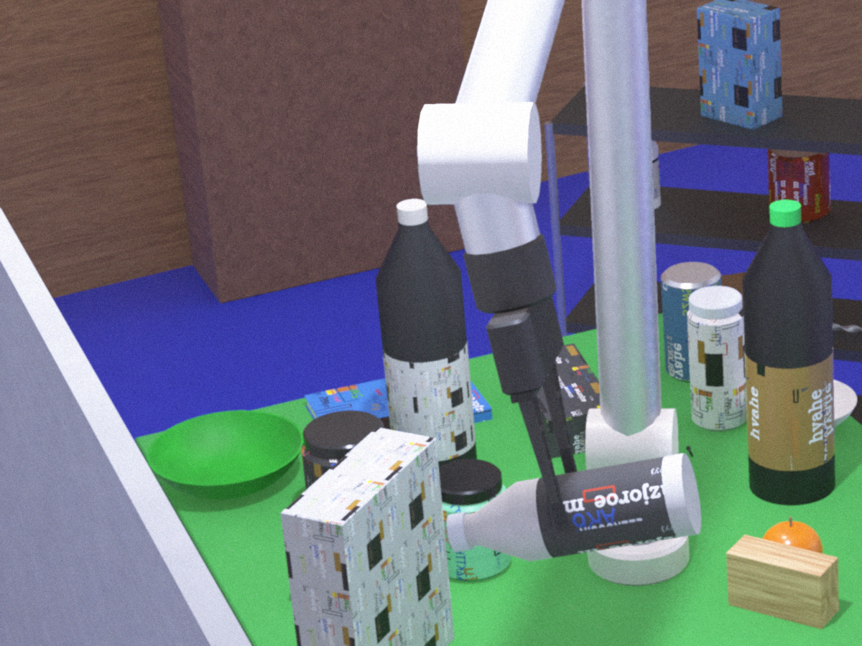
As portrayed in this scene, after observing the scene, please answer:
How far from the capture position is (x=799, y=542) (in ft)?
7.83

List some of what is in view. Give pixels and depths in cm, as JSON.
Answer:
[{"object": "bottle", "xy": [789, 365], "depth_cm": 247.9}, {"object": "jar", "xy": [717, 358], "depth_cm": 265.7}]

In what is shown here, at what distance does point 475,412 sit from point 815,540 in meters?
0.50

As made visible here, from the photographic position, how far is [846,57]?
18.989ft

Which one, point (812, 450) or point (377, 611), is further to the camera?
point (812, 450)

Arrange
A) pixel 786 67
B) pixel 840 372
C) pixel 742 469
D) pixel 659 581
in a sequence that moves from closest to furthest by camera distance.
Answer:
pixel 659 581 → pixel 742 469 → pixel 840 372 → pixel 786 67

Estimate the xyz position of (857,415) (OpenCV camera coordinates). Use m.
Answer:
(0.639, 0.139, 3.768)

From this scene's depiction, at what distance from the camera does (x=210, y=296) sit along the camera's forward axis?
204.07 inches

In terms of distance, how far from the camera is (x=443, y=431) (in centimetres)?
259.7

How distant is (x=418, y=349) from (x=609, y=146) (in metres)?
0.37

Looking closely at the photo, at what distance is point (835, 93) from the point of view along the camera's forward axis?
5813 mm

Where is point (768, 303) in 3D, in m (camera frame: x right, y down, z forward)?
(0.329, -0.019, 2.457)

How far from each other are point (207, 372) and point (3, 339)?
2917 mm

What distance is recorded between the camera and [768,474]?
254.2 cm

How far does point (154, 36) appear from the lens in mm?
5117

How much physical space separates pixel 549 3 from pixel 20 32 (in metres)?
3.19

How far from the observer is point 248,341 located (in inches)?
195.83

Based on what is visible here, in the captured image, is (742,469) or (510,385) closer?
(510,385)
